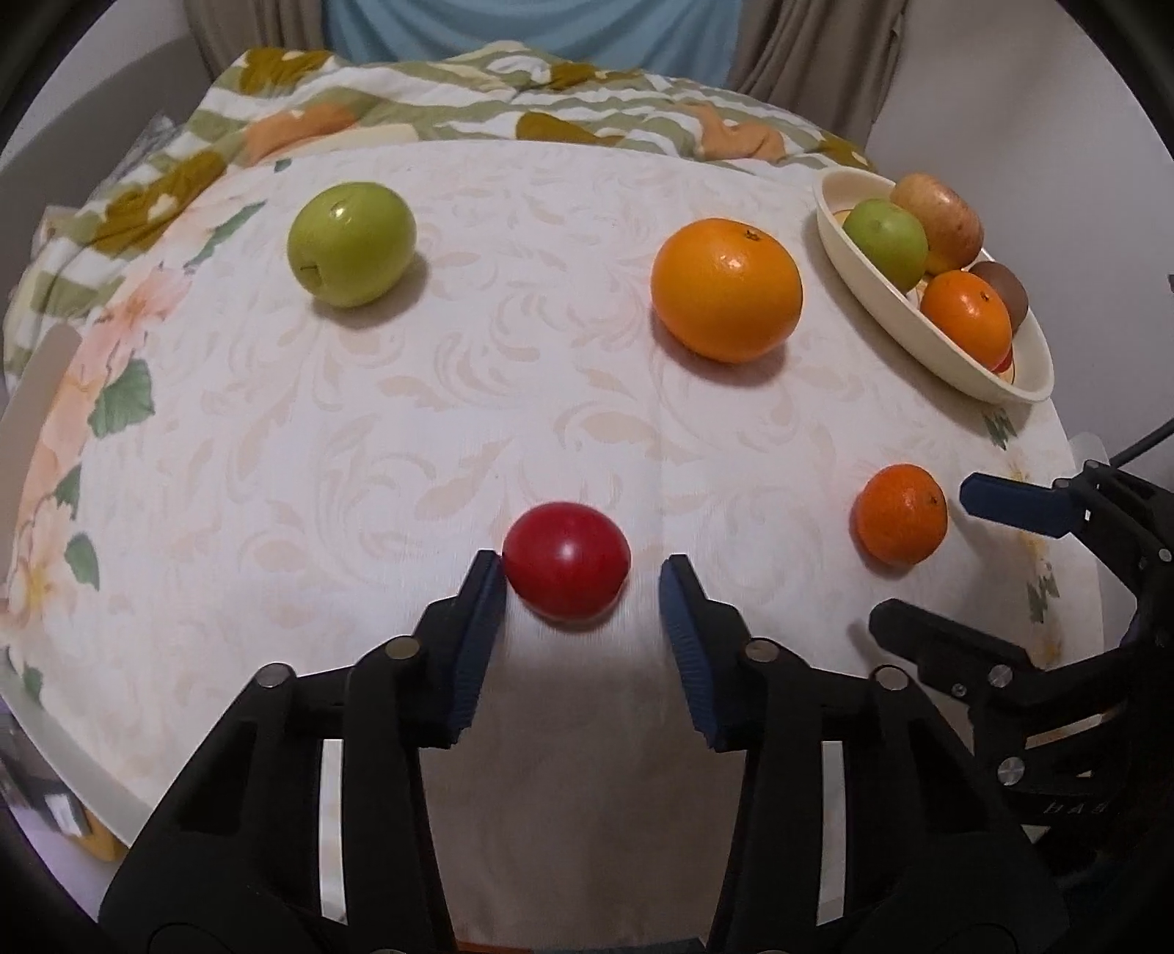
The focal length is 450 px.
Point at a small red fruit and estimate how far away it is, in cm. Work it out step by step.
Position in the image: (566, 567)
Opposite edges: (512, 525), (619, 597)
Size in pixels = √((619 − 512)² + (597 − 525)²) = 129 px
Real size ≈ 3.2 cm
Distance = focal length × real size / size in pixels = 450 × 3.2 / 129 = 11.2 cm
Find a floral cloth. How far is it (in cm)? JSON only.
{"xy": [412, 410], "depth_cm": 14.8}
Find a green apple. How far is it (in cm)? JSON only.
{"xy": [352, 243], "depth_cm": 13.7}
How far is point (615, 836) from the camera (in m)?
0.089
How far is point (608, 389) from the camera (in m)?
0.159
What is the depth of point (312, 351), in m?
0.157
